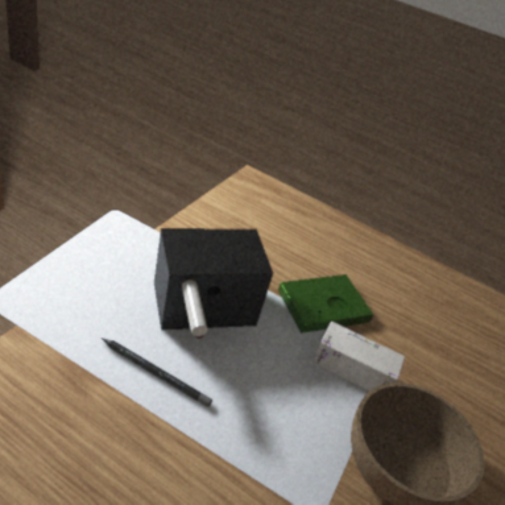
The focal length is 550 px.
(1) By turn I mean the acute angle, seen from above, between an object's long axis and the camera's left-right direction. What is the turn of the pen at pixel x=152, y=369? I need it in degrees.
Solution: 27°
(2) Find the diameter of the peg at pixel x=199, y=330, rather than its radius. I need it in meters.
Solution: 0.016 metres
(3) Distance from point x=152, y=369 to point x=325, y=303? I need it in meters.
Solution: 0.239 metres
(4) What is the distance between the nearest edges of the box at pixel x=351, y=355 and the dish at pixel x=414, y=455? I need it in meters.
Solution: 0.012 metres
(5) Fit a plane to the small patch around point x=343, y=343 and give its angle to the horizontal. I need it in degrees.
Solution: 0°
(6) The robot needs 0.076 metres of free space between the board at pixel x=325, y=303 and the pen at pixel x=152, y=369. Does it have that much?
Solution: yes
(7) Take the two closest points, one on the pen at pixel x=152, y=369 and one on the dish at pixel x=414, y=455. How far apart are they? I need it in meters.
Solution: 0.141 metres
